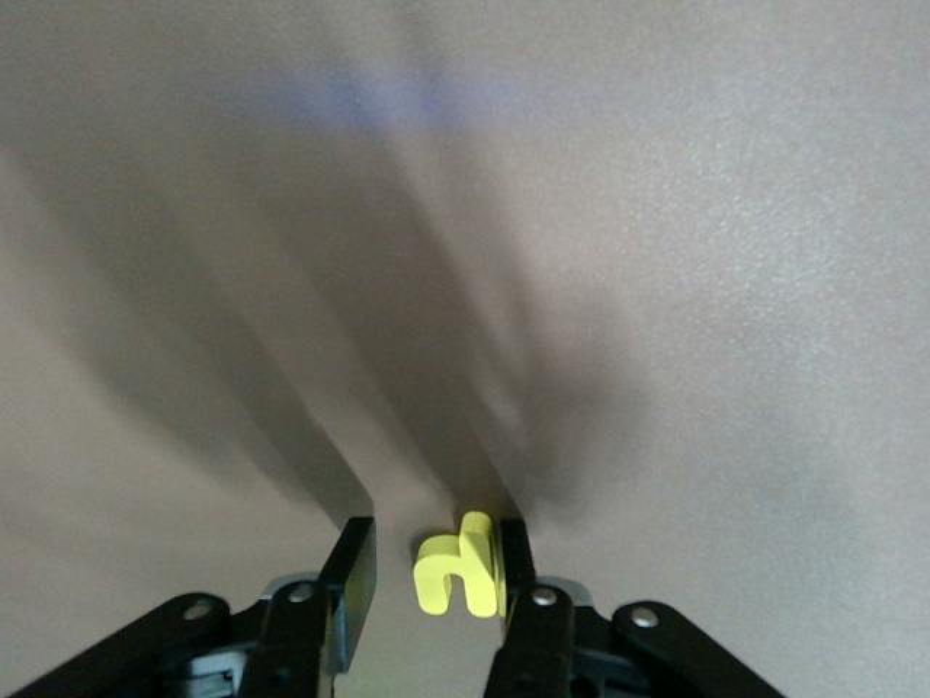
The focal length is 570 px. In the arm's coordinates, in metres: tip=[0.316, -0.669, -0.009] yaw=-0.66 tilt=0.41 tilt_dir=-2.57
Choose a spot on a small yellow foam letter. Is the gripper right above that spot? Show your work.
Small yellow foam letter: pixel (467, 553)
Spot straight below the gripper: (434, 568)
Gap right in the image ≈ 0.011 m
Gap up in the image ≈ 0.015 m
Image right, in the arm's axes = (cos(yaw), sin(yaw)) = (cos(-0.66), sin(-0.66)) = (0.790, -0.613)
Image up, in the arm's axes = (-sin(yaw), cos(yaw)) = (0.613, 0.790)
Move = gap right * image right + gap up * image up = 0.011 * (0.790, -0.613) + 0.015 * (0.613, 0.790) = (0.018, 0.005) m
New position = tip + move = (0.316, -0.669) + (0.018, 0.005) = (0.334, -0.664) m
Distance to move = sqrt(0.018^2 + 0.005^2) = 0.019 m
Lined up (within 0.02 m)? 0.019 < 0.02, so yes
